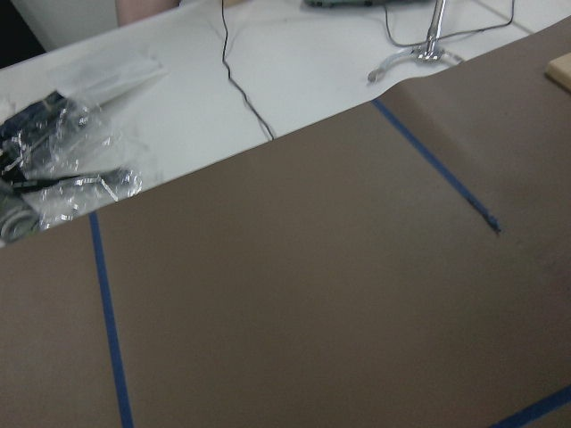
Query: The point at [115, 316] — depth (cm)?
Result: around 43.4 centimetres
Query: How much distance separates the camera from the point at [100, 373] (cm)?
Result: around 40.1 centimetres
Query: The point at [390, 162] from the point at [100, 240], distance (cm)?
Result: around 35.8 centimetres
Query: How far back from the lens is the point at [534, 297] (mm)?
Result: around 379 millimetres
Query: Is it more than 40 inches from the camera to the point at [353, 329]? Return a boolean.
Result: false
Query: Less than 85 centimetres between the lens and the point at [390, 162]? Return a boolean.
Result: true
